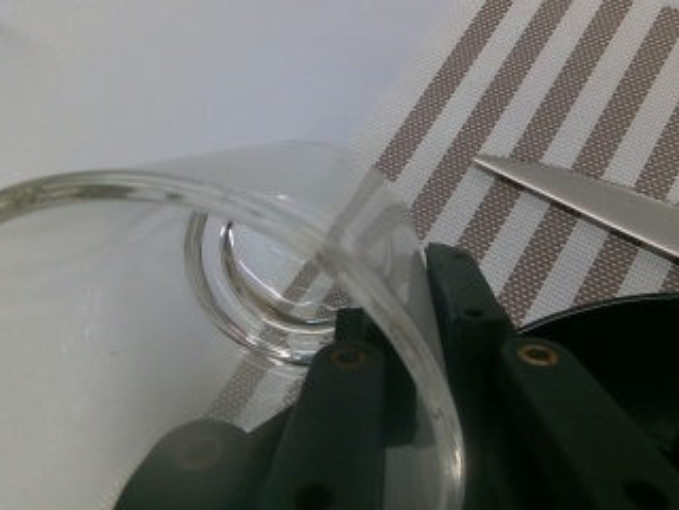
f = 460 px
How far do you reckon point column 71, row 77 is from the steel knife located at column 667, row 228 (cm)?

28.1 centimeters.

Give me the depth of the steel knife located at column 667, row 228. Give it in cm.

15.4 centimeters.

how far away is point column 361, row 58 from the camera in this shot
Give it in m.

0.208 meters.

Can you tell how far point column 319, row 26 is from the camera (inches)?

8.7 inches.

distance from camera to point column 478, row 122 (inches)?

7.3 inches.

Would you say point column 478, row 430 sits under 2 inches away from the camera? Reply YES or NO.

NO.

